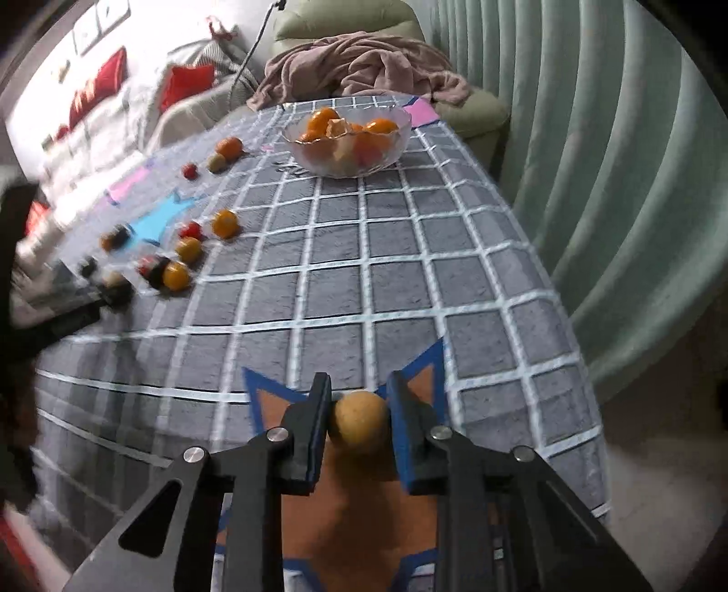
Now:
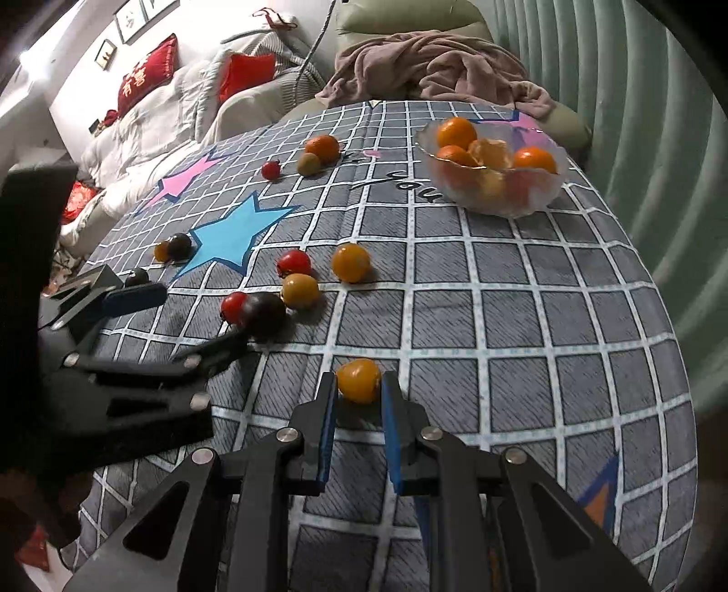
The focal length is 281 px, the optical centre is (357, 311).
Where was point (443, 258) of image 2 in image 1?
[293, 212]
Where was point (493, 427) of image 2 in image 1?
[305, 315]
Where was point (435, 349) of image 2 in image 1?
[271, 269]
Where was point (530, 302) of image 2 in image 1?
[355, 231]
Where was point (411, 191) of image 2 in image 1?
[286, 172]
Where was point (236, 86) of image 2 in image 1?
[176, 97]
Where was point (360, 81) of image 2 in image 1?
[286, 86]
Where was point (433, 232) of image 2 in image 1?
[292, 197]
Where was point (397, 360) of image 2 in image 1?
[244, 279]
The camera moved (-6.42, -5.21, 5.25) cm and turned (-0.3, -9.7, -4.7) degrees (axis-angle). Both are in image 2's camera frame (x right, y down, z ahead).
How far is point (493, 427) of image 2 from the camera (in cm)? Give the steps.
Same point in image 1: (305, 315)
Lens distortion: too large to triangulate
Depth ≈ 10.8 cm
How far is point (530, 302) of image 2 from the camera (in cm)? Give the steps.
Same point in image 1: (355, 231)
Lens distortion: too large to triangulate
Depth ≈ 14.1 cm
